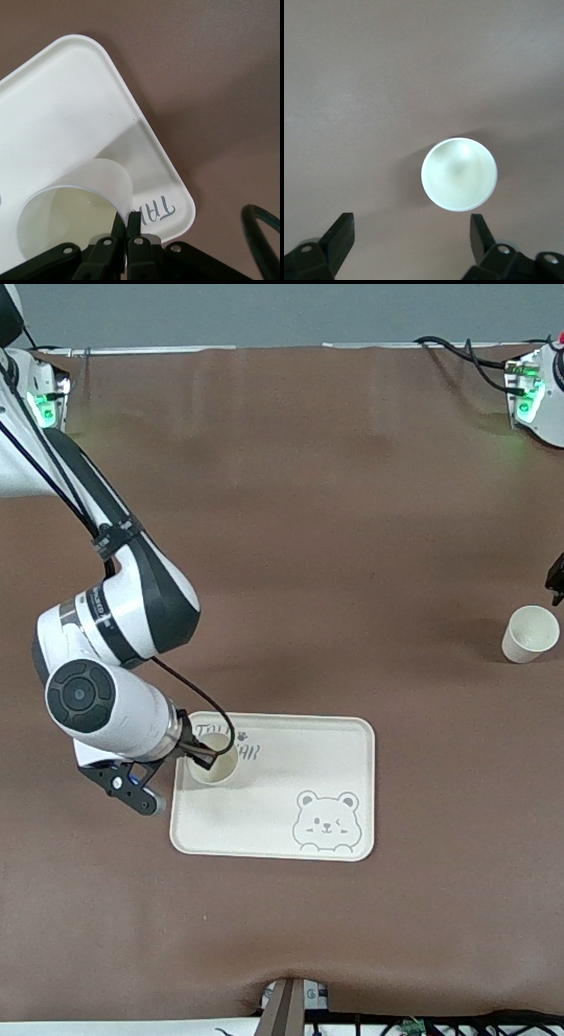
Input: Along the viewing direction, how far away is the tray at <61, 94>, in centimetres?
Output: ~21.4 centimetres
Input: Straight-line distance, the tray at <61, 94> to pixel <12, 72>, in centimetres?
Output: ~4.6 centimetres
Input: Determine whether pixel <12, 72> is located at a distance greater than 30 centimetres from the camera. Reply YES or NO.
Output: NO
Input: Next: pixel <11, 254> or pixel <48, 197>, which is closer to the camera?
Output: pixel <48, 197>
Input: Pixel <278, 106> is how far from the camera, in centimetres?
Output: ~20.2 centimetres
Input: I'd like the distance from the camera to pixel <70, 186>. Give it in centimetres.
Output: ~13.6 centimetres
